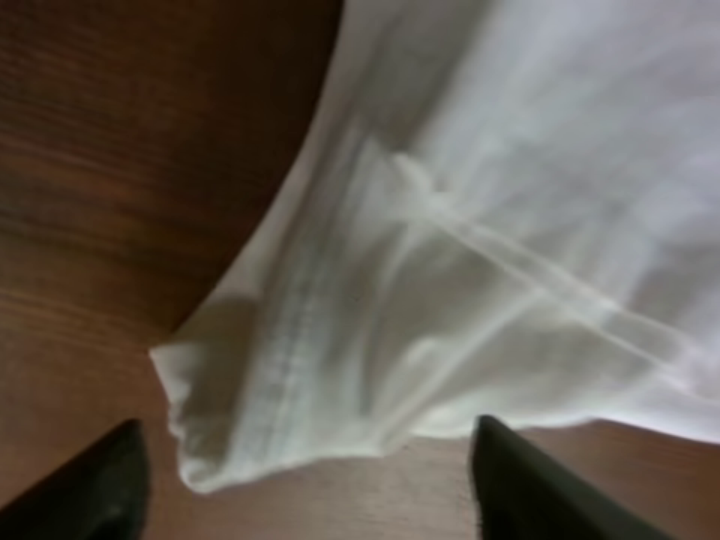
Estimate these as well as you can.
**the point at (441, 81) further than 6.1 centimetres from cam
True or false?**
true

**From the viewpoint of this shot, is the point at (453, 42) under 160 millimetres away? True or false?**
true

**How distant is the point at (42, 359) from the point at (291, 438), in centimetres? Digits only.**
7.0

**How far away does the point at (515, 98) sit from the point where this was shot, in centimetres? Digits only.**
12.8

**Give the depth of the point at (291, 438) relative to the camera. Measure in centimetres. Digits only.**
13.6

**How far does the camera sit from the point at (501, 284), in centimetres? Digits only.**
14.1

